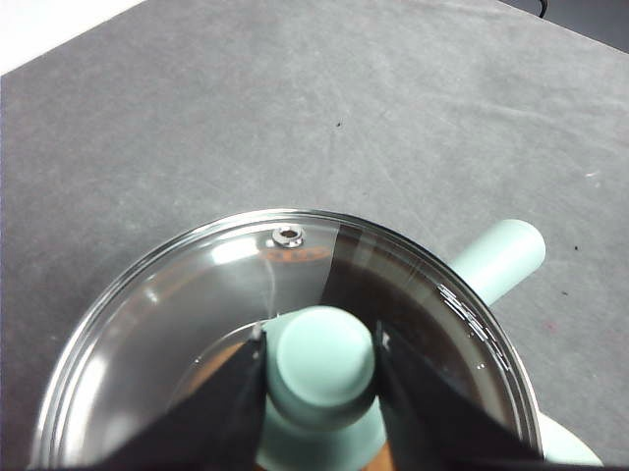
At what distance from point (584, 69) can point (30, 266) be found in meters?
0.63

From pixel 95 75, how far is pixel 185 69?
8.4cm

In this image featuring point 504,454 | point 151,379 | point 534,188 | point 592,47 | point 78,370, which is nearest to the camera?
point 504,454

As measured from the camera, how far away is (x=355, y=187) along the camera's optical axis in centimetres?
39.8

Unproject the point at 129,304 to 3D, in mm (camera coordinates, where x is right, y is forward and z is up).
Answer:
(-70, 163, -25)

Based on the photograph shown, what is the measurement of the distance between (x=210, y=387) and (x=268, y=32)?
1.653 ft

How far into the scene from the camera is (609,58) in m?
0.58

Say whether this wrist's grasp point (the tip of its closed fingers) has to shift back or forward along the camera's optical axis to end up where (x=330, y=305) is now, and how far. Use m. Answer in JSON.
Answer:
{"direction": "forward", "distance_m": 0.077}

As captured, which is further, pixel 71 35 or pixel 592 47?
pixel 592 47

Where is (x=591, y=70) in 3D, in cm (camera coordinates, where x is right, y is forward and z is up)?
(33.6, 55.8, 20.7)

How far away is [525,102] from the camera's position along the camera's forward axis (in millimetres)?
503

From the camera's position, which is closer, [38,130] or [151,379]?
[151,379]

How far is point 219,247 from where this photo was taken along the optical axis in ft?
0.61

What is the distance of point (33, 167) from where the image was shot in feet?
1.19

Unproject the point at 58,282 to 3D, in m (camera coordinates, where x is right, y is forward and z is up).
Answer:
(-0.182, 0.310, -0.032)

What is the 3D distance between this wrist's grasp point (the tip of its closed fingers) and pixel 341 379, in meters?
0.02

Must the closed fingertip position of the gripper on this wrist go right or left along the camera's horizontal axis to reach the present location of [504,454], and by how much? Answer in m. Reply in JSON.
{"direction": "right", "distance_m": 0.027}

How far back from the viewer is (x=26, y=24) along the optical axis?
1.362 ft

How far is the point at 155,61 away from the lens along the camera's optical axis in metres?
0.46

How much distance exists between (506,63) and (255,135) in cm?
33.4

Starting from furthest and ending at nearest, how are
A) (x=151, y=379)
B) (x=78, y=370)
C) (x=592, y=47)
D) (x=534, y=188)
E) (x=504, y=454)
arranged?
(x=592, y=47)
(x=534, y=188)
(x=151, y=379)
(x=78, y=370)
(x=504, y=454)

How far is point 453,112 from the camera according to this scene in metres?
0.48

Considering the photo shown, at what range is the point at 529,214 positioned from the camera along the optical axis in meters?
0.41

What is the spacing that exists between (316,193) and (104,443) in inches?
10.63

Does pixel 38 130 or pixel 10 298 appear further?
pixel 38 130

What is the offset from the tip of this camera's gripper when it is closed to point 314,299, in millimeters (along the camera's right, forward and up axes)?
(-4, 80, 0)

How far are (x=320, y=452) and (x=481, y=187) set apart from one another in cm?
35.4
